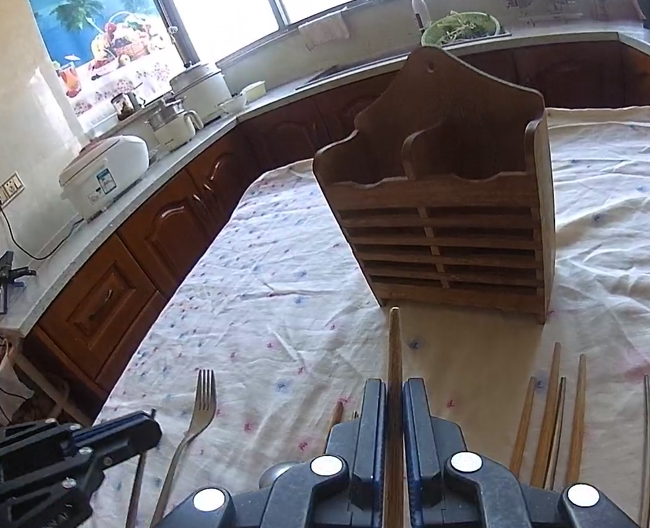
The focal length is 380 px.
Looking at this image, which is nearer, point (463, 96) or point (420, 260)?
point (463, 96)

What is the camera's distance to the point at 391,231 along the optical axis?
261mm

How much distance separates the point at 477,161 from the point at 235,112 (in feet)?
5.124

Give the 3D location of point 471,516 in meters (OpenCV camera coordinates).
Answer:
(0.026, 0.048, 0.057)

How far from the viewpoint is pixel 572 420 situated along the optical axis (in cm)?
17.2

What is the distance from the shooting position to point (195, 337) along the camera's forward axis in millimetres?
403

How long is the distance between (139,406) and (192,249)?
967mm

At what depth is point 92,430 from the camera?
0.564 feet

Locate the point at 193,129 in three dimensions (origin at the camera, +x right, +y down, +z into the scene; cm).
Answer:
(-58.2, -58.0, 152.0)

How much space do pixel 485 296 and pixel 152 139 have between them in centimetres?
169.7

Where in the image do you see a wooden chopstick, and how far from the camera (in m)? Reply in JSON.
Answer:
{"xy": [394, 355], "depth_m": 0.136}

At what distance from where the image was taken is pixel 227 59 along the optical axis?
193.8 centimetres

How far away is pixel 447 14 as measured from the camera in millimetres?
1348

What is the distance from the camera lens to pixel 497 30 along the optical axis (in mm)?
1080

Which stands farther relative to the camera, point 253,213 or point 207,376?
point 253,213

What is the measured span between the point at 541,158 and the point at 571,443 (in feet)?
0.532

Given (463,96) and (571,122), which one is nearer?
(463,96)

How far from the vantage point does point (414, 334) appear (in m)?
0.280
